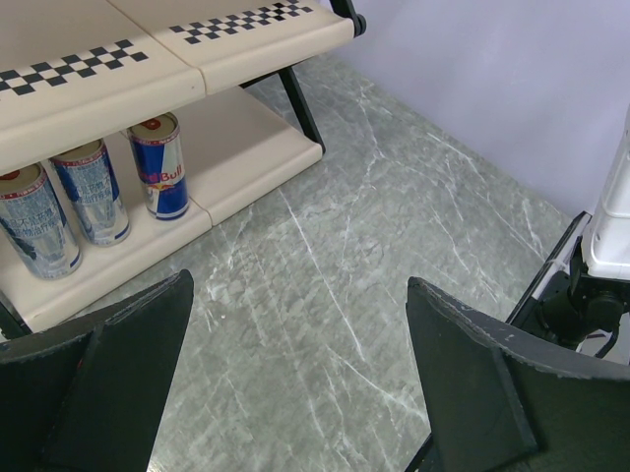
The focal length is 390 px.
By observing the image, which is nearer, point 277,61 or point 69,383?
point 69,383

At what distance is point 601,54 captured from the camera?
0.582 meters

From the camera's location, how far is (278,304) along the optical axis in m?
0.479

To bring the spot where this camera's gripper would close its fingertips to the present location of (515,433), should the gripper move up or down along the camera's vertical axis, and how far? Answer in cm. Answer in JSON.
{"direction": "down", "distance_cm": 1.7}

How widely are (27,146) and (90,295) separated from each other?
0.207 m

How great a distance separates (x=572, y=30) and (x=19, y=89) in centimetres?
72.6

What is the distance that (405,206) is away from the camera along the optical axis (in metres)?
0.629

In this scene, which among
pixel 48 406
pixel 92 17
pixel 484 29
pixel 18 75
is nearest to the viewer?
pixel 48 406

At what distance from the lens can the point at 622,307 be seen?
0.422m

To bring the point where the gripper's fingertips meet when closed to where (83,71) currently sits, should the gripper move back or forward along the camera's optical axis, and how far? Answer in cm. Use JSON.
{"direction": "forward", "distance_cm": 17.1}

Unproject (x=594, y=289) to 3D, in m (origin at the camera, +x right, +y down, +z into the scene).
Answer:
(0.321, 0.059, 0.436)

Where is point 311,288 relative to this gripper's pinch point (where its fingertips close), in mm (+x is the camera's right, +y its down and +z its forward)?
(3, 48, 353)

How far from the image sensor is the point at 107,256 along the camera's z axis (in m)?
0.445

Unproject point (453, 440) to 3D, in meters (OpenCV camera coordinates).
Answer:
(0.036, 0.052, 0.098)

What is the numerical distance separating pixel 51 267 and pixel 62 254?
20mm

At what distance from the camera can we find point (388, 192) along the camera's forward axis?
2.105ft

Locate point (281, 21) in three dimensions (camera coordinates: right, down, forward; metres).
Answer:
(-0.038, -0.253, 0.444)

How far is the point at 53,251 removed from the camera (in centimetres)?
38.9

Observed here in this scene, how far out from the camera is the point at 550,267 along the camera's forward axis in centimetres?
60.7

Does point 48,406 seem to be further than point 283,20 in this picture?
No

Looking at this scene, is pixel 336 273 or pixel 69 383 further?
pixel 336 273

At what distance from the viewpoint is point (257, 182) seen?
1.846ft

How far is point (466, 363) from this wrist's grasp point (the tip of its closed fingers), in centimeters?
7.3

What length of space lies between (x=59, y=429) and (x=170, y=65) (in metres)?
0.344

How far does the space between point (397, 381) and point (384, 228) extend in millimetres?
230

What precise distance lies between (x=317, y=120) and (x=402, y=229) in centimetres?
27.6

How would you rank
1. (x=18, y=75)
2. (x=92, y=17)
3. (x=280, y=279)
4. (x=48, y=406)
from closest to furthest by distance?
(x=48, y=406)
(x=18, y=75)
(x=92, y=17)
(x=280, y=279)
